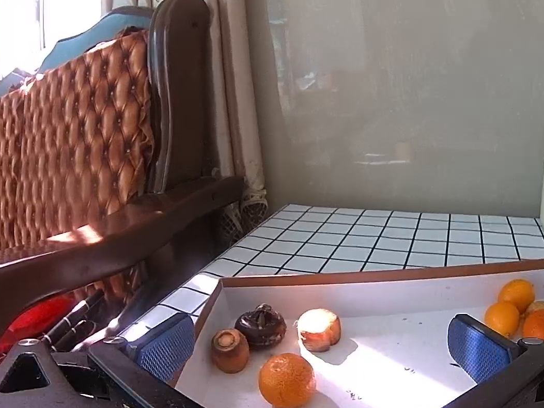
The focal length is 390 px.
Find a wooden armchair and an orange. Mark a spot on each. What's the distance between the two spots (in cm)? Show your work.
Wooden armchair: at (68, 181), depth ≈ 61.5 cm
Orange: at (286, 381), depth ≈ 23.8 cm
Gap across the image ≈ 49.2 cm
Depth gap = 61.5 - 23.8 = 37.7 cm
Straight-line distance = sqrt(gap across the image^2 + depth gap^2) = sqrt(49.2^2 + 37.7^2) = 62.0 cm
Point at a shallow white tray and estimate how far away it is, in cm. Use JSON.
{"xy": [390, 369], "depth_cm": 28.0}
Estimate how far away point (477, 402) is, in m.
0.068
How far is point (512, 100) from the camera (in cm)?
54.1
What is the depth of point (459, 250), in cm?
47.7
